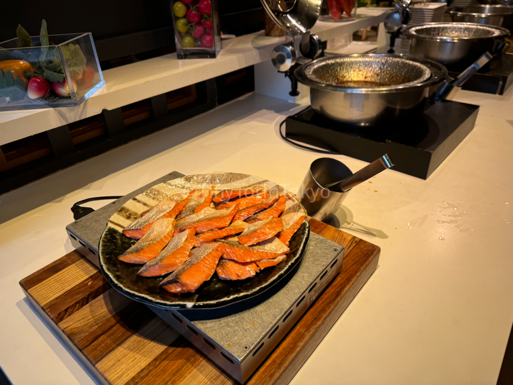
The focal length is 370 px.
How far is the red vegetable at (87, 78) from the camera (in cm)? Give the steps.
Edge pixels: (93, 68), (82, 87)
True size ≈ 5.4 cm
Size in pixels = √((93 - 82)² + (87 - 68)²) = 22 px
Depth = focal length × true size / size in pixels = 370 × 5.4 / 22 = 90.8 cm
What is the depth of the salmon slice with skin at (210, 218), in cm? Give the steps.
Edge pixels: (174, 227), (237, 211)
True size ≈ 11.2 cm
Size in pixels = √((237 - 174)² + (227 - 211)²) = 65 px
Depth = focal length × true size / size in pixels = 370 × 11.2 / 65 = 63.8 cm
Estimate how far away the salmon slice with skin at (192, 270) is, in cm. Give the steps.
Edge pixels: (171, 293), (223, 243)
True size ≈ 10.4 cm
Size in pixels = √((223 - 171)² + (293 - 243)²) = 72 px
Depth = focal length × true size / size in pixels = 370 × 10.4 / 72 = 53.4 cm
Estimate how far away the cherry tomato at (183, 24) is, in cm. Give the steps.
Edge pixels: (183, 17), (183, 33)
True size ≈ 5.1 cm
Size in pixels = 33 - 17 = 16 px
Depth = focal length × true size / size in pixels = 370 × 5.1 / 16 = 117.9 cm
